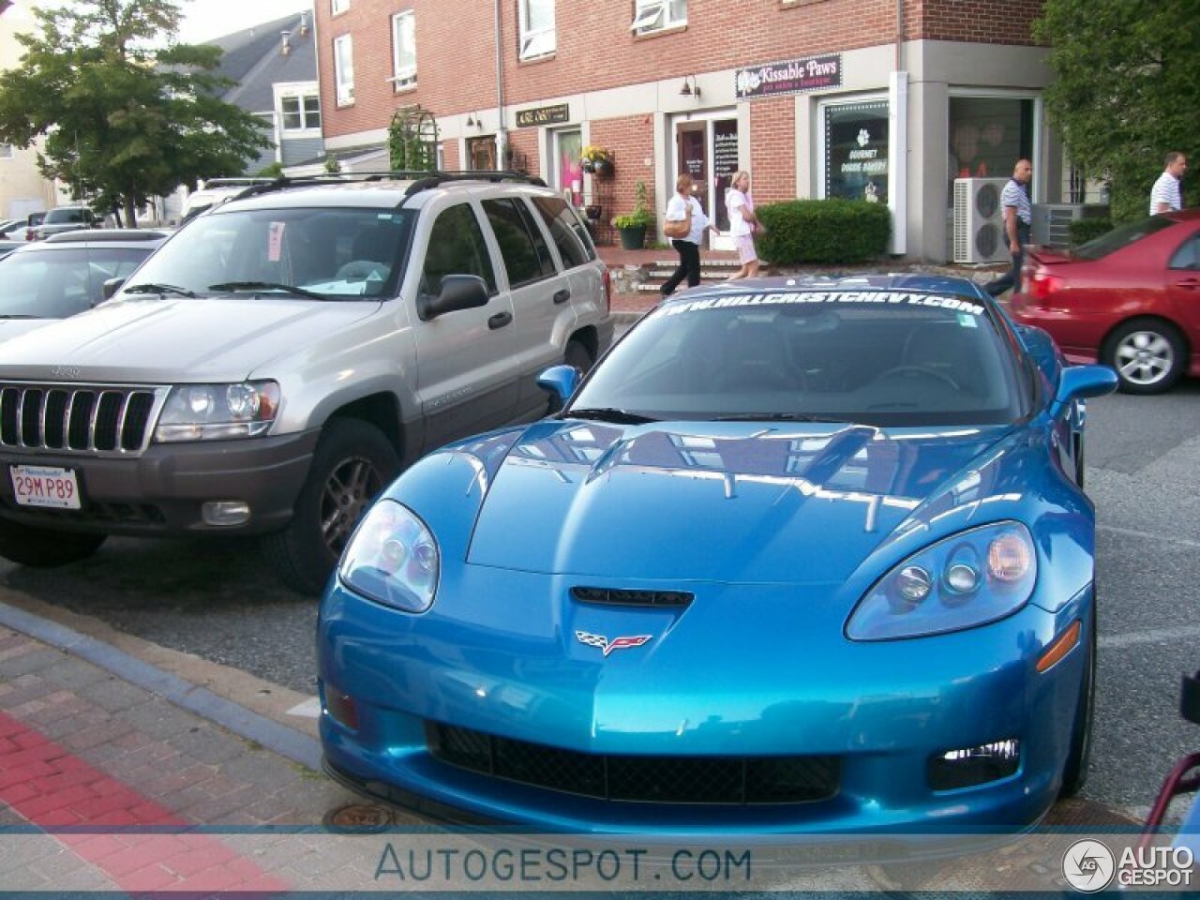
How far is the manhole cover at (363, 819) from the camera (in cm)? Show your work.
Opposite edges: (322, 817), (396, 817)
Actual span: about 21.0 cm
Apparent span = 396 - 322 = 74 px
Focal length: about 1250 px
Distance from the camera = focal length * actual span / apparent span = 1250 * 21.0 / 74 = 354.7 cm
